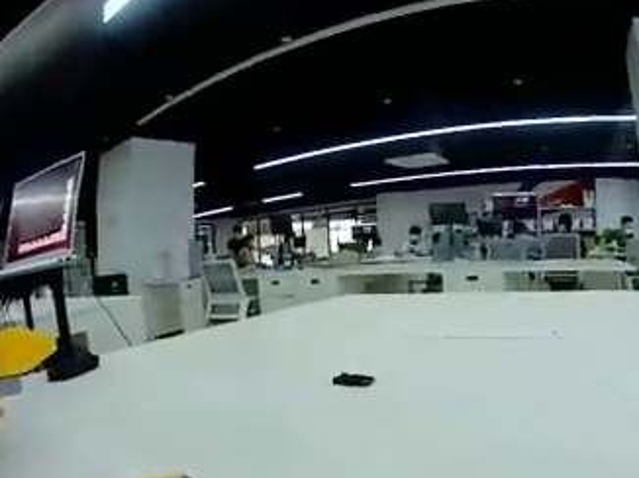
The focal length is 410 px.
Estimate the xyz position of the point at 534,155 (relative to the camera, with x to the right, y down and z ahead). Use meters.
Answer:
(2.579, -1.124, 4.555)

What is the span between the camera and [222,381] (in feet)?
1.651

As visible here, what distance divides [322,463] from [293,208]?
5658 mm

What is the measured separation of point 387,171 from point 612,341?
16.287 ft

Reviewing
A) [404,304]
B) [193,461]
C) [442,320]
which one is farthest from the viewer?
[404,304]

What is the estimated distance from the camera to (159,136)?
5.272m

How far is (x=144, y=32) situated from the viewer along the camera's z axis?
3.028 m

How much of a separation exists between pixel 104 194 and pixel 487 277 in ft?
16.008

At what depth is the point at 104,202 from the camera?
5058 mm

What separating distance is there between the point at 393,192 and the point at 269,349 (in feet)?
15.851

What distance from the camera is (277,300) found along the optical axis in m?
3.290

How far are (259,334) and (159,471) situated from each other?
1.934 ft

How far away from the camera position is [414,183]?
17.084ft

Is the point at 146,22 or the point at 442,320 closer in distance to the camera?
the point at 442,320

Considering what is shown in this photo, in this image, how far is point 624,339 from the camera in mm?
487

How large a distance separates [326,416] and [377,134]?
4.987 meters

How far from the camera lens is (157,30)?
3.041 meters

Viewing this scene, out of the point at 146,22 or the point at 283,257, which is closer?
the point at 146,22

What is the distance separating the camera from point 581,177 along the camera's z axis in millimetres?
4291

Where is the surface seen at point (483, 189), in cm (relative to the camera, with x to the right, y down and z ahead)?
(200.2, -66.6, 483.5)

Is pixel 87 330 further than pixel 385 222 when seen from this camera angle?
No

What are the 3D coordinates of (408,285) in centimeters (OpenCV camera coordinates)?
(68.7, 35.5, 311.0)

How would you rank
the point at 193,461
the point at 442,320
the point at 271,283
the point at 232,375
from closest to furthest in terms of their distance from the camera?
the point at 193,461, the point at 232,375, the point at 442,320, the point at 271,283
